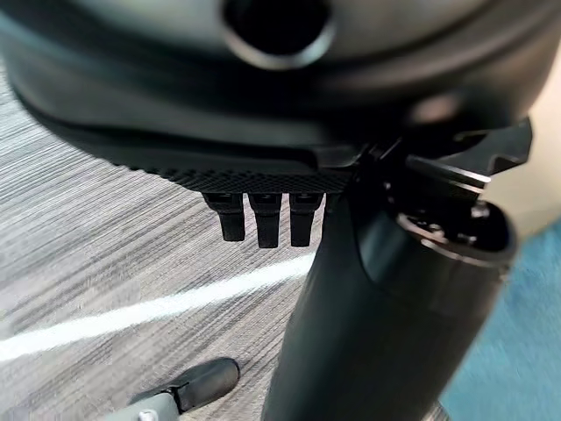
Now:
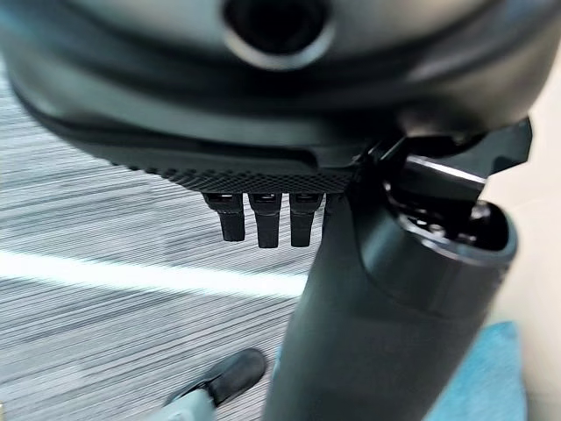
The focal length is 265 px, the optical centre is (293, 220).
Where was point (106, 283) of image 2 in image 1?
[225, 300]
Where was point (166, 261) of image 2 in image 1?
[264, 263]
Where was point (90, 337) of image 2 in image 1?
[233, 349]
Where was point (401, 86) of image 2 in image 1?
on the gripper
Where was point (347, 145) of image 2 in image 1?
on the gripper
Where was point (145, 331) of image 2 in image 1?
[275, 325]
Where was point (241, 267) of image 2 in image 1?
hidden
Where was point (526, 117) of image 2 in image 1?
on the gripper
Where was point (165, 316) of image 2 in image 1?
[285, 307]
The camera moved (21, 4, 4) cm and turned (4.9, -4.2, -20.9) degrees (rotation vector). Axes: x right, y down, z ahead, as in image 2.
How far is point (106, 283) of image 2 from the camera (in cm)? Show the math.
In image 1: (225, 300)
Lens distortion: small
Corrected for the turn = (225, 300) rotated by (-4.9, 4.2, 20.9) degrees = (215, 296)
Shift in x = 215 - 106 = 109 px
Pixels from centre = 215 - 293 = -78 px
Depth = (focal length * move right - pixels from centre * move ahead) / shift = (265 * 21 - (-78) * 4) / 109 = (5565 - (-312)) / 109 = 5877 / 109 = 53.9 cm
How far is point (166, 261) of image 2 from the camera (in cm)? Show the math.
In image 1: (264, 263)
Lens distortion: small
Corrected for the turn = (264, 263) rotated by (-4.9, 4.2, 20.9) degrees = (265, 276)
Shift in x = 265 - 166 = 99 px
Pixels from centre = 265 - 293 = -28 px
Depth = (focal length * move right - pixels from centre * move ahead) / shift = (265 * 21 - (-28) * 4) / 99 = (5565 - (-112)) / 99 = 5677 / 99 = 57.3 cm
